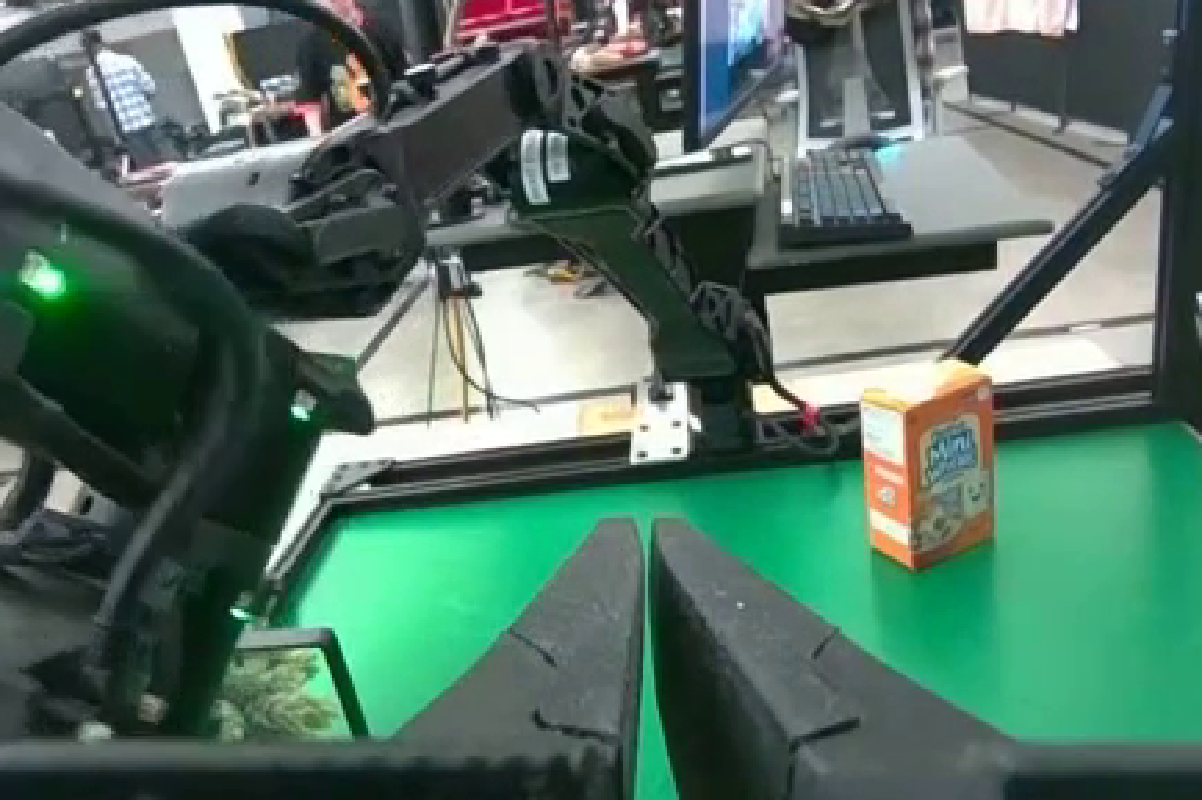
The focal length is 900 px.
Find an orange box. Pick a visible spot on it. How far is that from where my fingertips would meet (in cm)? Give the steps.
Where the fingertips would meet: pixel (645, 556), depth: about 11.0 cm
Orange box: pixel (926, 416), depth: about 56.5 cm
Ahead = object depth - fingertip depth = 56.5 - 11.0 = 45.5 cm
Right of the fingertips: about 22.0 cm
Down from the fingertips: about -0.8 cm
Total distance = sqrt(ahead^2 + right^2 + down^2) = sqrt(45.5^2 + 22.0^2 + (-0.8)^2) = 50.5 cm
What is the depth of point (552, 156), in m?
0.50
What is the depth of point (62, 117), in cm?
407.1
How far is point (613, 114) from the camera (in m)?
0.48
